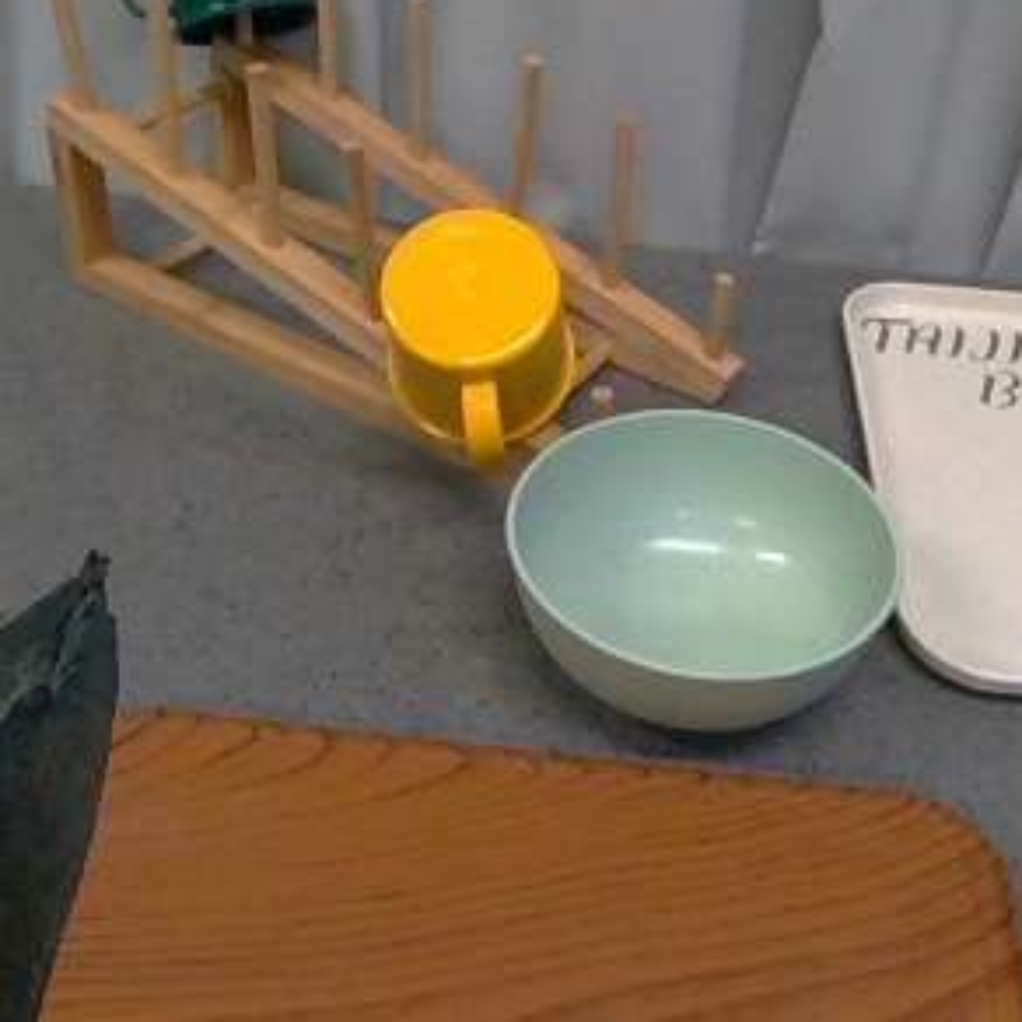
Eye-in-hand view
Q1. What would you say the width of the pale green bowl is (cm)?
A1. Width-wise, the pale green bowl comes in at 13.2 cm.

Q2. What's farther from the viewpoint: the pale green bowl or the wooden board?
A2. Of the pale green bowl and the wooden board, the one with the larger depth is the pale green bowl.

